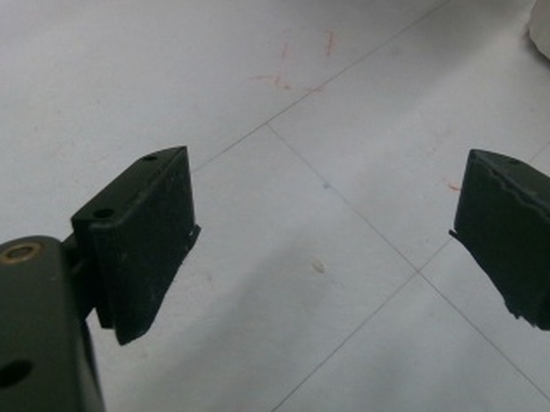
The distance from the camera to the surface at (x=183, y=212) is 4 inches.
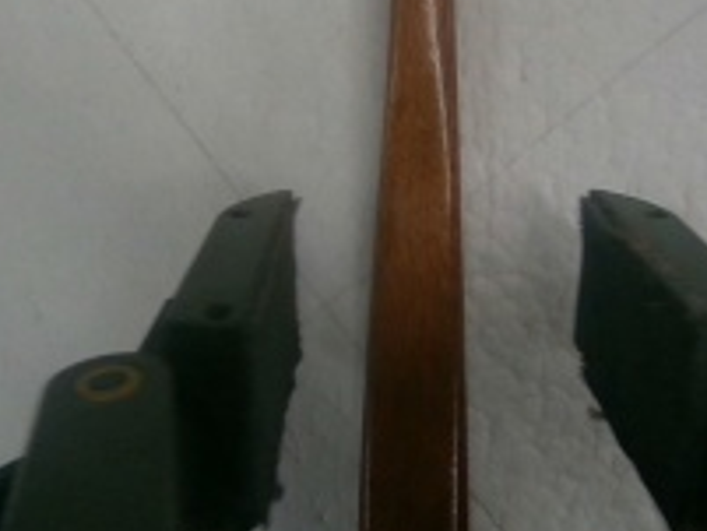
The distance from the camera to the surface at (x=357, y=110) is 5 inches.
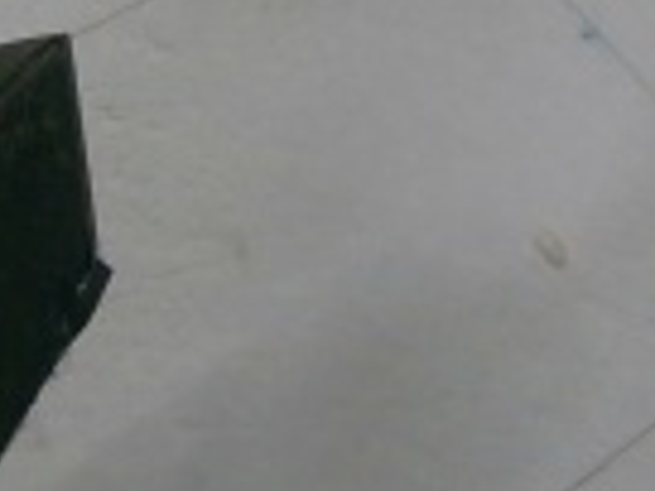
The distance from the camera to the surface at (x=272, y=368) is 5 inches.
